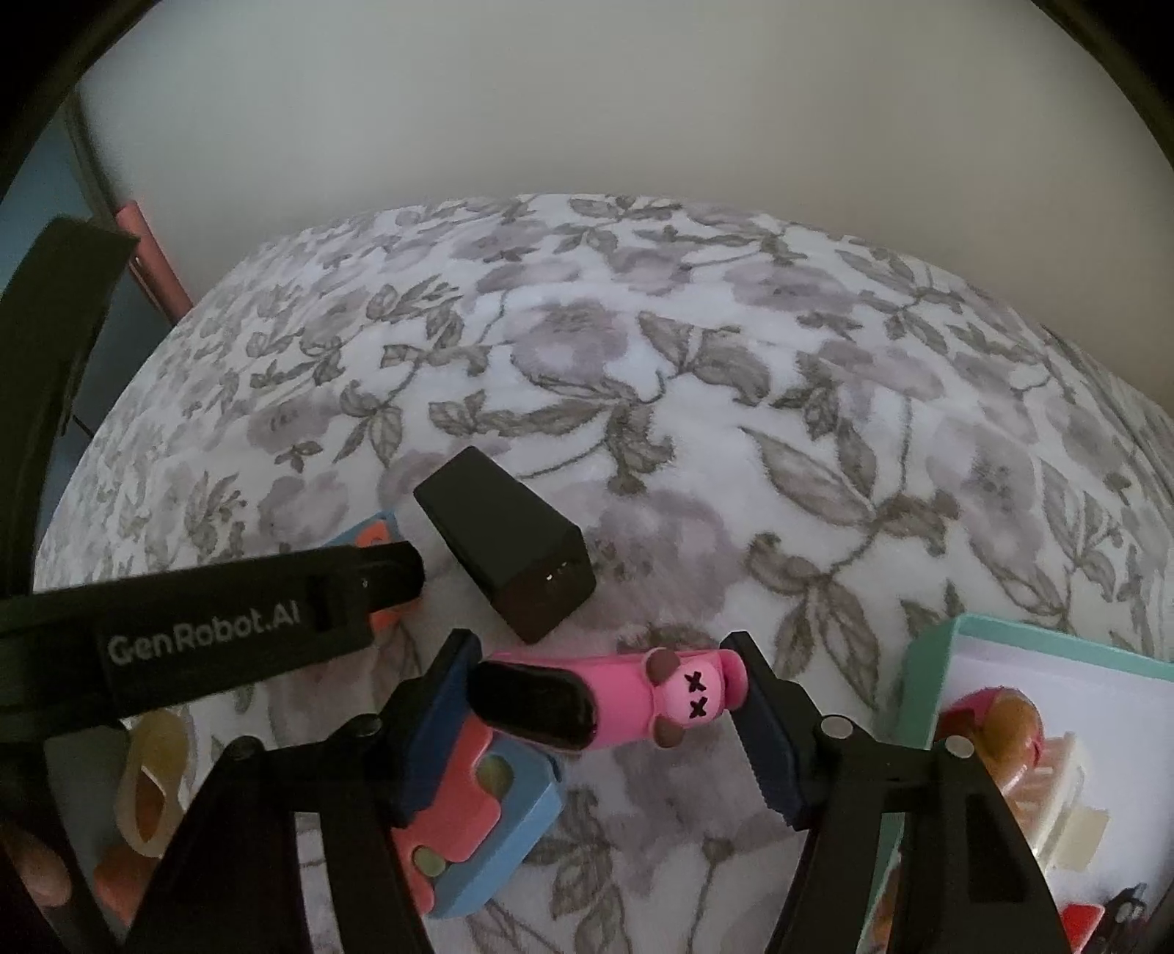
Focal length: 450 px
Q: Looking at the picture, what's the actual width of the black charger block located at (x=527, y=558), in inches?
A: 1.1 inches
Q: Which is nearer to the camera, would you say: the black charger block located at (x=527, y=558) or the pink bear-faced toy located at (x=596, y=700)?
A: The pink bear-faced toy
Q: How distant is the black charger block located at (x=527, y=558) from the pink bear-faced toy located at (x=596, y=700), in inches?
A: 1.8 inches
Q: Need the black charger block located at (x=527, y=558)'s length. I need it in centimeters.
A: 6.0 centimeters
